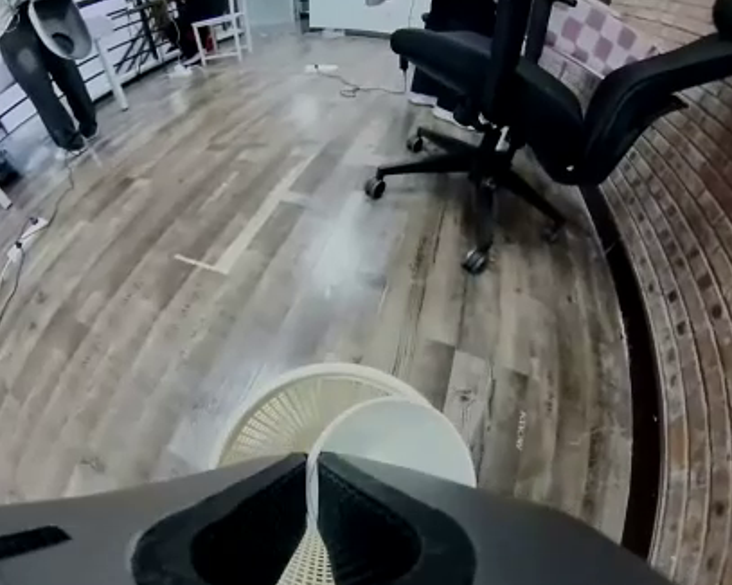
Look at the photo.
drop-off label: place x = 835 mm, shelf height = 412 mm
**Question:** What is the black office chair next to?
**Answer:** The black office chair is next to a brick-patterned wall.

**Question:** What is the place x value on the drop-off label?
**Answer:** 835 mm

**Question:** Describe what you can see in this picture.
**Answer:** A gripper holds a pale, slatted basket-like object above a wood-look floor, with a black office chair by a brick-patterned wall and a person standing in the background.

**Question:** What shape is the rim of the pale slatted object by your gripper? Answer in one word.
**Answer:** Round

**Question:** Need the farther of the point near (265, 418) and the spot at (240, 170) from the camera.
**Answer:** spot at (240, 170)

